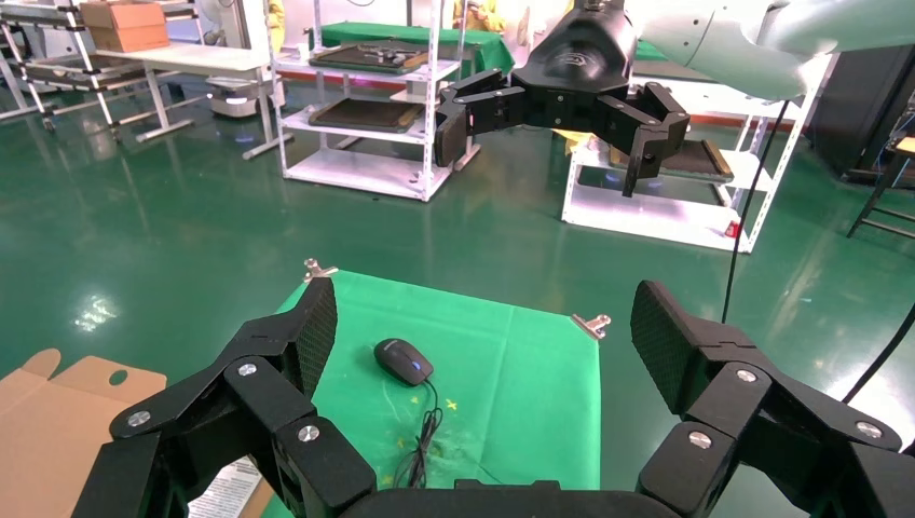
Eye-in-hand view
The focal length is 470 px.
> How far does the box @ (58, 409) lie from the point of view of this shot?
63.9 centimeters
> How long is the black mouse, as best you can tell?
9.1 centimeters
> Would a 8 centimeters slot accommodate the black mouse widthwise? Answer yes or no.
yes
